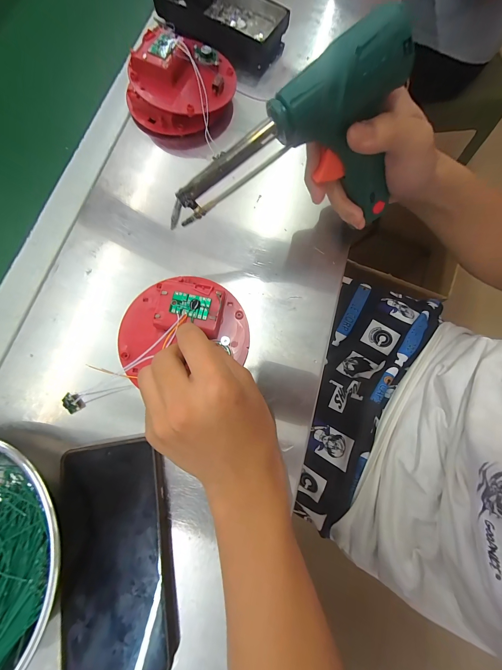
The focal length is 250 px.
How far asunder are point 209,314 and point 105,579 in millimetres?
221

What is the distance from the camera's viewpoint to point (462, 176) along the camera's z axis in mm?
248

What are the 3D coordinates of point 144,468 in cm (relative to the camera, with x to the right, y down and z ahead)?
(-8.9, 11.1, 21.1)

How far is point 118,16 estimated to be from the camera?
101.9cm

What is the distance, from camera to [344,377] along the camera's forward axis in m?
0.38

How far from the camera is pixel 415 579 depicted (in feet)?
0.91

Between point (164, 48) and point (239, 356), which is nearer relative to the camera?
point (239, 356)

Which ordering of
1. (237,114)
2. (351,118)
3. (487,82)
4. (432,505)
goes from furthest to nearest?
(487,82) > (237,114) > (432,505) > (351,118)

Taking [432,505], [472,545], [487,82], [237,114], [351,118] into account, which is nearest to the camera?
[351,118]

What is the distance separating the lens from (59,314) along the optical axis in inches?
10.02

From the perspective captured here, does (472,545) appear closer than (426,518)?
Yes

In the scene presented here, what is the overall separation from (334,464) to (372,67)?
37.3cm

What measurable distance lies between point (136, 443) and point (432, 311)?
0.44 m

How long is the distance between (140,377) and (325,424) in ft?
0.86

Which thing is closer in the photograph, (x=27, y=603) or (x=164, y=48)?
(x=27, y=603)

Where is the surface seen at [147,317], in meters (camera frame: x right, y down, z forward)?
(-0.102, -0.017, 0.250)

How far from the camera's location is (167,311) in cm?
23.3

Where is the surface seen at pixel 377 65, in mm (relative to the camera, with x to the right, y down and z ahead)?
(76, -163, 154)

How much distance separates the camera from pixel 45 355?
0.804ft

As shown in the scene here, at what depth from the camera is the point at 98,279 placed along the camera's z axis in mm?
263

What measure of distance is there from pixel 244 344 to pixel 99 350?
142mm

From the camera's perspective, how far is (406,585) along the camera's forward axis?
0.28m

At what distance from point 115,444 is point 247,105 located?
39.5 centimetres
